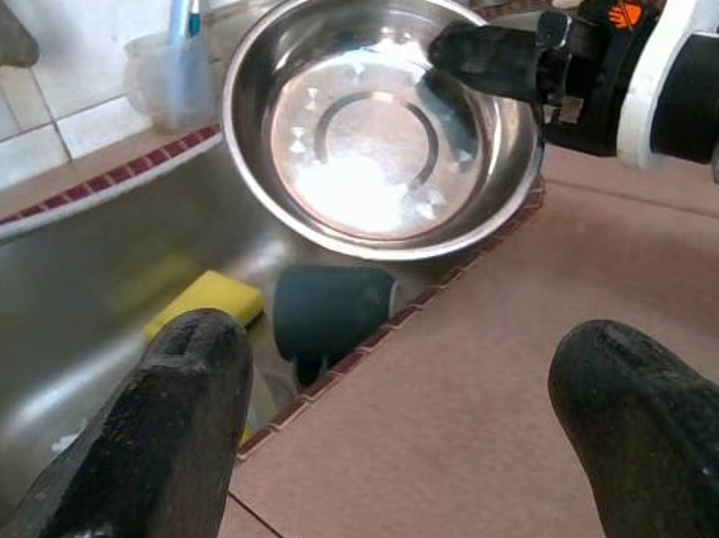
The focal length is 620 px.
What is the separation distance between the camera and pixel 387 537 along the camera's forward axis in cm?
20.1

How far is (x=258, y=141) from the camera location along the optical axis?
11.71 inches

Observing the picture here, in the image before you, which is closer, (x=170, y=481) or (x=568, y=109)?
(x=170, y=481)

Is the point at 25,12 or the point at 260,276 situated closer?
the point at 25,12

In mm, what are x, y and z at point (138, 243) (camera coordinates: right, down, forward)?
(-189, -22, 526)

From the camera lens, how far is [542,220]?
357 mm

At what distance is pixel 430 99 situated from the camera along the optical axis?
0.314 metres

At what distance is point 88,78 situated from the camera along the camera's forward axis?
21.61 inches

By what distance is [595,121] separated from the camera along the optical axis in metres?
0.244

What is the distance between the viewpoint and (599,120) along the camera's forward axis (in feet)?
0.794

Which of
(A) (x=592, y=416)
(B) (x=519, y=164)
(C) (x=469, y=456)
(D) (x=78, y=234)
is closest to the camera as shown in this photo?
(A) (x=592, y=416)

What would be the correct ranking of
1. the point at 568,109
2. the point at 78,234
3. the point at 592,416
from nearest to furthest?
1. the point at 592,416
2. the point at 568,109
3. the point at 78,234

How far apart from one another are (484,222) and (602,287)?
7.6 cm

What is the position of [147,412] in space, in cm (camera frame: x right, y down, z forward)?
(-2.4, 1.6, 6.8)

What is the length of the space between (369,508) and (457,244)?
11.2 cm

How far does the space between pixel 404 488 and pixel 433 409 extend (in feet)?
0.130

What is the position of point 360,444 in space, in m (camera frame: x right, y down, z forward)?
(0.000, 0.069, 0.235)

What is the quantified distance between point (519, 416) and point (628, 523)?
0.164 m

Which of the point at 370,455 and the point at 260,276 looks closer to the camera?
the point at 370,455

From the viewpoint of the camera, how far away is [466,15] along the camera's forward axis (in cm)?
29.3

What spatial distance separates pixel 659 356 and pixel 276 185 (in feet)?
0.754

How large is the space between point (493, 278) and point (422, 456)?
0.120 m

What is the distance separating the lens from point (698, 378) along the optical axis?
0.256ft
